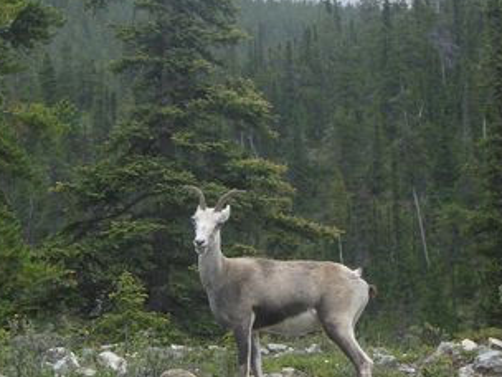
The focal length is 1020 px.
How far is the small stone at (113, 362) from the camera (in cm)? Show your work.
Opposite edges: (97, 355), (127, 369)
Real size ≈ 36.6 cm
Size in the image = √((127 - 97)² + (369 - 355)²) = 33 px
Depth = focal length · real size / size in the image = 1020 · 36.6 / 33 = 1131.3 cm
